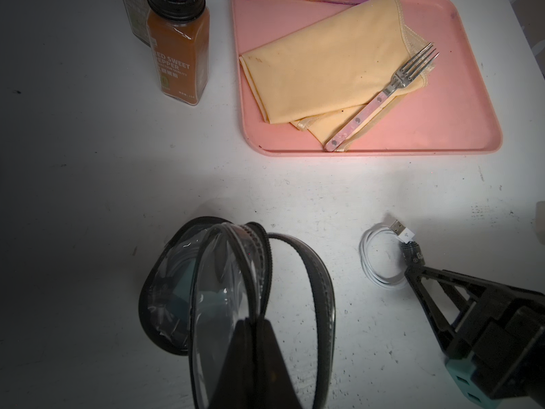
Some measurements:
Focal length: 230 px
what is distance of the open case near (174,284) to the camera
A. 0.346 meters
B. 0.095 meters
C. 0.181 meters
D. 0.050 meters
C

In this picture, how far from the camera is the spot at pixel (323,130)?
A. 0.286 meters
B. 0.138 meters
A

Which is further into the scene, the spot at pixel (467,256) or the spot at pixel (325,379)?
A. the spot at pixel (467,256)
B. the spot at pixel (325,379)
A

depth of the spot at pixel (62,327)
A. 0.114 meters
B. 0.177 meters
B

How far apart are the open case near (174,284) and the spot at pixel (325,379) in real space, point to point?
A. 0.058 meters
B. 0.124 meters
B

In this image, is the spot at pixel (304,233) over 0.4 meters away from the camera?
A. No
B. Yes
A

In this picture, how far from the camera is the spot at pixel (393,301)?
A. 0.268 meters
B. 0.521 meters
A

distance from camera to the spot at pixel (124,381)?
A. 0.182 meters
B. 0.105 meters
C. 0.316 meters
A

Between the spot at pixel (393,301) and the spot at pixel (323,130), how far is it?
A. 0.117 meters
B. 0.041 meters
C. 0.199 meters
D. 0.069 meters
C

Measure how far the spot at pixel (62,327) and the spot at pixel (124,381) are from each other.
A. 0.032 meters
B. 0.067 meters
B

